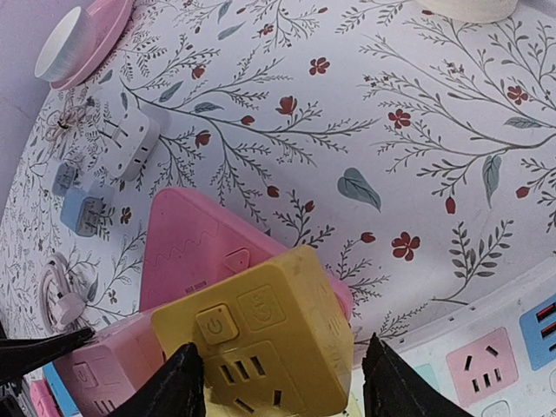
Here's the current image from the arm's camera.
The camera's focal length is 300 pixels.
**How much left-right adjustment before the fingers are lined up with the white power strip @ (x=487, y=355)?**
It comes to 4.0 in right.

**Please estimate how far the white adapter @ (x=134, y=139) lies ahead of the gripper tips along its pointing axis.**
Something like 7.3 in.

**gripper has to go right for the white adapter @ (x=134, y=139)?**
No.

